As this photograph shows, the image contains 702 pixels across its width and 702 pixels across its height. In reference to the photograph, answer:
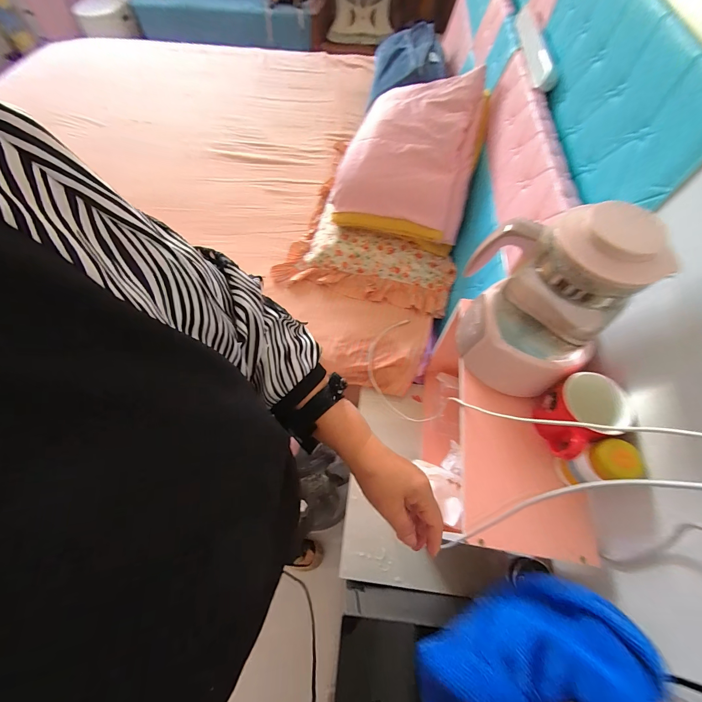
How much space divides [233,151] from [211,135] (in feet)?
0.486

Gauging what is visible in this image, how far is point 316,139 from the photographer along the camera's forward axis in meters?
1.396

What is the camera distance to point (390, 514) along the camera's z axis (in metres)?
0.306

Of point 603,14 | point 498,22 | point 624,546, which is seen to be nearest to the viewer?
point 624,546

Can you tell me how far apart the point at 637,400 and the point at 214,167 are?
1.537 meters

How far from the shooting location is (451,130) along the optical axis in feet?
2.752

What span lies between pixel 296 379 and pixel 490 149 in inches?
35.04

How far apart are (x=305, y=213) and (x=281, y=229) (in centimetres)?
11.3

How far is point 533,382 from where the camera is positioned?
457mm

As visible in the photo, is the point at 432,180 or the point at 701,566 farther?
the point at 432,180

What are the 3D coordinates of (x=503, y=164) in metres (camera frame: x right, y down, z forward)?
(0.366, -0.448, 0.757)

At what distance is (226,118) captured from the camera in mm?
1421

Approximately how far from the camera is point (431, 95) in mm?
869

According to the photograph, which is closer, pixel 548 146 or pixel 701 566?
pixel 701 566

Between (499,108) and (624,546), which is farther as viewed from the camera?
(499,108)

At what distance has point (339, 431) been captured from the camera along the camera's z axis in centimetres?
32.0

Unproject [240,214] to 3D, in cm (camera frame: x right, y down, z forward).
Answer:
(-41.1, -50.6, 116.9)

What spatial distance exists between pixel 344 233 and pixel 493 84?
60.2 centimetres

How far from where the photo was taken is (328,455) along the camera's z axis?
3.604ft

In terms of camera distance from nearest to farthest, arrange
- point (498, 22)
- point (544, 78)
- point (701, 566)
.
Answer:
1. point (701, 566)
2. point (544, 78)
3. point (498, 22)

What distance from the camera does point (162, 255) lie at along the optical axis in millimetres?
191

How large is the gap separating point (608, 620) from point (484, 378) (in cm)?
35.4

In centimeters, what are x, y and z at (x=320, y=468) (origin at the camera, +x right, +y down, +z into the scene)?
(-10.8, 41.8, 111.9)
